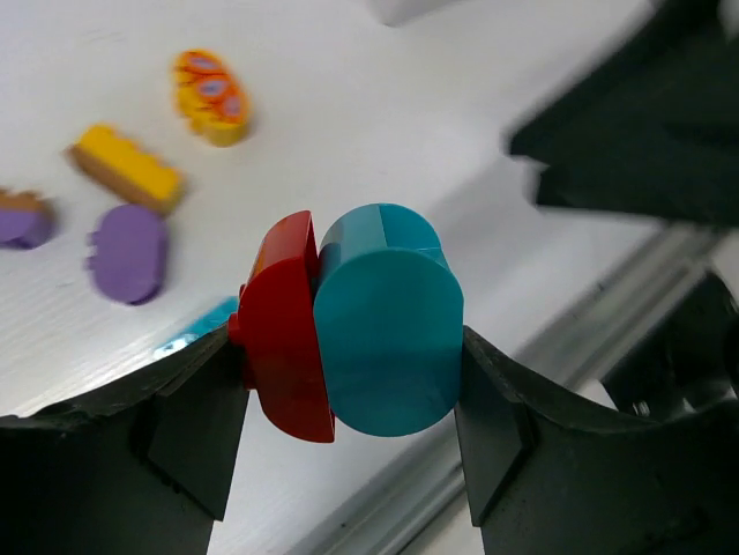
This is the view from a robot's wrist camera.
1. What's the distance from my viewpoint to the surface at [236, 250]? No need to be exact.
Close to 34 cm.
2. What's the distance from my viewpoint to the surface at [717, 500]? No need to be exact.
Close to 4 cm.
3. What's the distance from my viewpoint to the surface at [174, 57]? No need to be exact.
Close to 34 cm.
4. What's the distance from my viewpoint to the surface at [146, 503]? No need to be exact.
Close to 8 cm.
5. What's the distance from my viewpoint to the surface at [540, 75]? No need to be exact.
Close to 46 cm.
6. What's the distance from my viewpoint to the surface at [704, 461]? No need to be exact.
Close to 4 cm.
